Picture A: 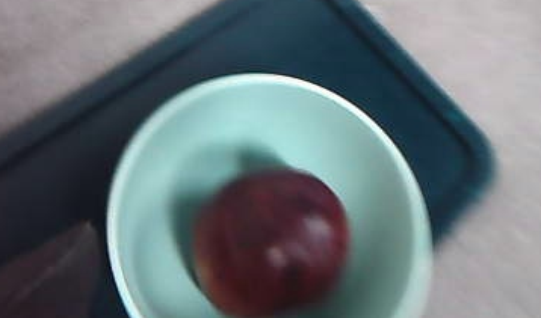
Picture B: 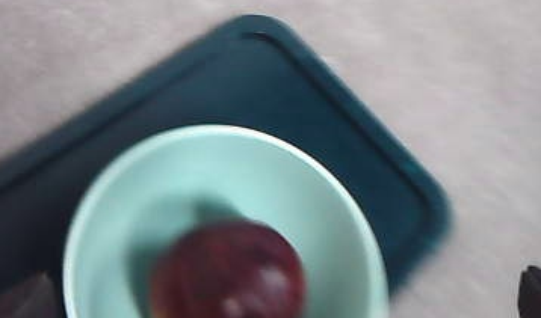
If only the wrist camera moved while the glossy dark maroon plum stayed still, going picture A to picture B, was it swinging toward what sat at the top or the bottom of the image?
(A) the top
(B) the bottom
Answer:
A
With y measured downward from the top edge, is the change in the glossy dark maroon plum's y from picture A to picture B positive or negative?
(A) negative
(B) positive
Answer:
B
